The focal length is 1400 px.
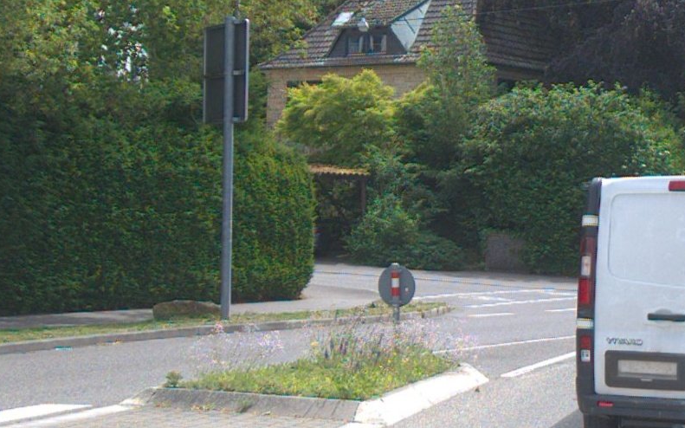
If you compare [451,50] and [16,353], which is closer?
[16,353]

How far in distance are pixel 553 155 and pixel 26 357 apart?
28.3 meters

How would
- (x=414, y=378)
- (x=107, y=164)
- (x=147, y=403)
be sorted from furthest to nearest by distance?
1. (x=107, y=164)
2. (x=414, y=378)
3. (x=147, y=403)

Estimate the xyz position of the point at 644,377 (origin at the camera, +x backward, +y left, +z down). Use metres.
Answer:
(-9.42, -2.06, 1.06)

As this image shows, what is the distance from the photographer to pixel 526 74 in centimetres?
5212

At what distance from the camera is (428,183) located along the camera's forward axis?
1864 inches

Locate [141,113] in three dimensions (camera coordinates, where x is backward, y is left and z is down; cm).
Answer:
(-2596, 369, -175)

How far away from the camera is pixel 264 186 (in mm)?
27767

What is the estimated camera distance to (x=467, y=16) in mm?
52037

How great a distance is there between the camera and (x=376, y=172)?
1724 inches

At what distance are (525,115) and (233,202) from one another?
22.5 meters

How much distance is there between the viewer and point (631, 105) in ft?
140

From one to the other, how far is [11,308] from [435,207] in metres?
22.0

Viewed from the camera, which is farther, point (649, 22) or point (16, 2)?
point (649, 22)

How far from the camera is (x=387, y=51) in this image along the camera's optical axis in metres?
55.6

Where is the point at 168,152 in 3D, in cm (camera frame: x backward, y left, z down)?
(-2580, 317, -107)

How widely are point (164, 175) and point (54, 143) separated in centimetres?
245

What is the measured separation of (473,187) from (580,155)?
370 centimetres

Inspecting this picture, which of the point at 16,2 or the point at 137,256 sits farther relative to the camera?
the point at 137,256

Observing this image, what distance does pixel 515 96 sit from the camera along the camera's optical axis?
4352 cm

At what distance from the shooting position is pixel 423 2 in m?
54.0

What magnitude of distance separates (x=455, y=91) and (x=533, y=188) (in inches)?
209

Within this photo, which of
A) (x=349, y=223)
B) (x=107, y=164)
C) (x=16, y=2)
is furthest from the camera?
(x=349, y=223)
